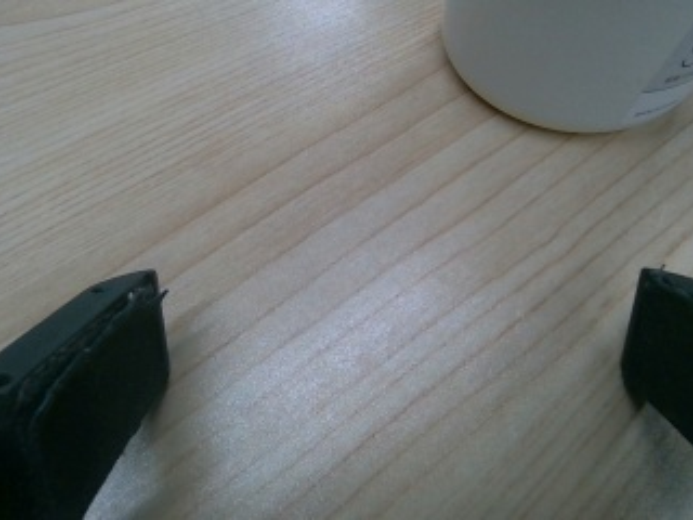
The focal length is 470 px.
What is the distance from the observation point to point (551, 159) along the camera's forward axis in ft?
0.427

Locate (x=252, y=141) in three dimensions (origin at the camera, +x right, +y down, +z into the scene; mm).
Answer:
(-26, -33, 130)

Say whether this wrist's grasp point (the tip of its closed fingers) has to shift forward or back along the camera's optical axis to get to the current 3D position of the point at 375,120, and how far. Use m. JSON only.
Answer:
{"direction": "forward", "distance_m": 0.021}

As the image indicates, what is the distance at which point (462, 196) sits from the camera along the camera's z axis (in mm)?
125

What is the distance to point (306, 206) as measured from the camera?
12.2cm

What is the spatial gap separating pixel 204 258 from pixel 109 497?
0.177ft

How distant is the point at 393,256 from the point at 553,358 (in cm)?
4.4

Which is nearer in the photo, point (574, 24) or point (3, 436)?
point (3, 436)

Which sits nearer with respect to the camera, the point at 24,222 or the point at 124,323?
the point at 124,323

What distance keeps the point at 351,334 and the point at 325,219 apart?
0.101 feet

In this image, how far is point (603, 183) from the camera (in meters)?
0.127

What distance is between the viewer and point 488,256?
11.7cm

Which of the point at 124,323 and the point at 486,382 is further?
the point at 486,382

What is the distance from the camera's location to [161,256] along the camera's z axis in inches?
4.53

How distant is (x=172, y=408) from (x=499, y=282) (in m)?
0.080

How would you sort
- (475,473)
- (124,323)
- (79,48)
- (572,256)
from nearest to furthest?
(124,323)
(475,473)
(572,256)
(79,48)

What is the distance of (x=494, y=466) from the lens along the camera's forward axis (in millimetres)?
97

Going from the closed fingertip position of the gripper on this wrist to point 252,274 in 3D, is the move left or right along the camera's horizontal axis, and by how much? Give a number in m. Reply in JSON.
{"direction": "left", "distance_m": 0.032}

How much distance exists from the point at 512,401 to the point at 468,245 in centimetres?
3.8

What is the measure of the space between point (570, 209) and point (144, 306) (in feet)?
0.346

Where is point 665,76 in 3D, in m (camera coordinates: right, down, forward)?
(0.077, -0.044, 0.113)

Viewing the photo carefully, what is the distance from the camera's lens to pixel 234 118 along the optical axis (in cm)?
13.3

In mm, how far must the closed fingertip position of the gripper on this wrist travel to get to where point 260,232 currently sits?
34

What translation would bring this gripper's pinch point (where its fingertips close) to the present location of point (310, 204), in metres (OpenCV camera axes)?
(-0.018, -0.022, 0.009)

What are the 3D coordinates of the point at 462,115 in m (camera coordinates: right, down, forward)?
(0.033, -0.042, 0.136)

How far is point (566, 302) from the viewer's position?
0.113 metres

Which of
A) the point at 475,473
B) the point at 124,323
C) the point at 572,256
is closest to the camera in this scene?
the point at 124,323
